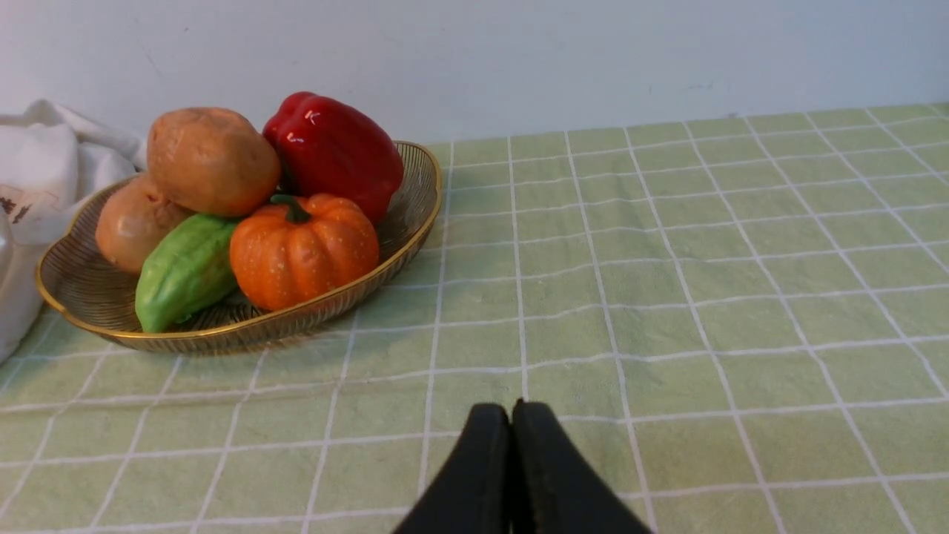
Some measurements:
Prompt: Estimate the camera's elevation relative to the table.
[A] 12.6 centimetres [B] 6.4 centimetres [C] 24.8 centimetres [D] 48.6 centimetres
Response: C

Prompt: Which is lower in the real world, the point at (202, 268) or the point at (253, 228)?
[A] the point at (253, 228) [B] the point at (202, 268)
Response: B

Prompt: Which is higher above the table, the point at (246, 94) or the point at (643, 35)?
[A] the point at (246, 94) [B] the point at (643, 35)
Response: B

